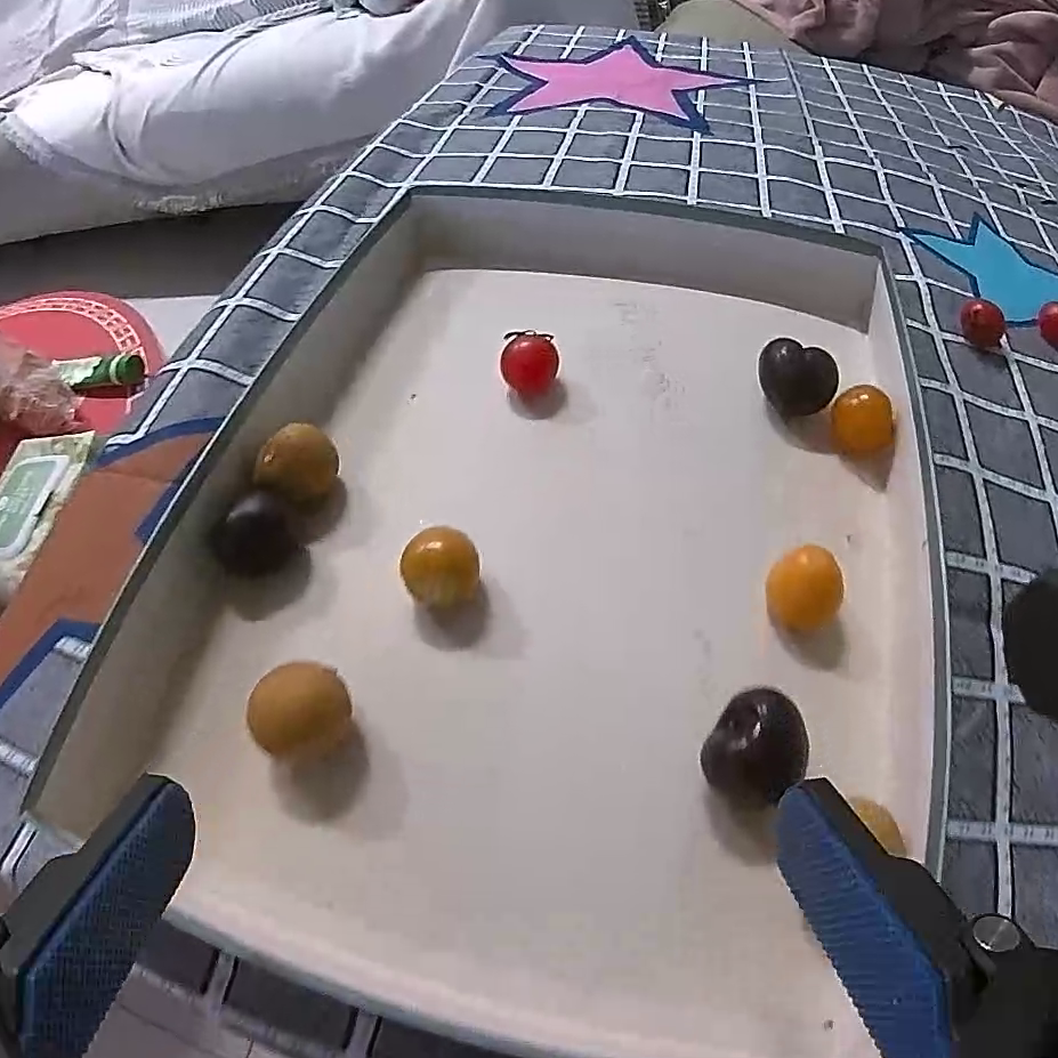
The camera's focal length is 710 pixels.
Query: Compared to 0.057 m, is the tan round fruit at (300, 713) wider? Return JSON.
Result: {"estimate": false}
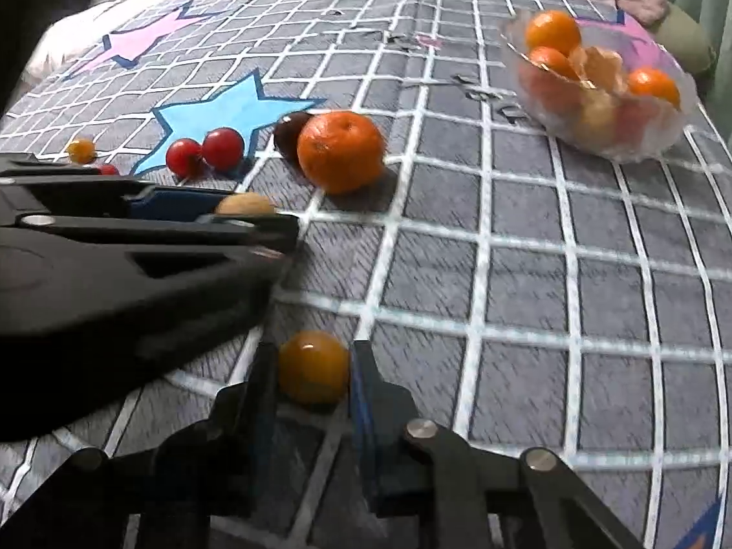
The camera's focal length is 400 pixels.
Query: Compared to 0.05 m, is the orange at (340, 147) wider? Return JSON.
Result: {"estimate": false}
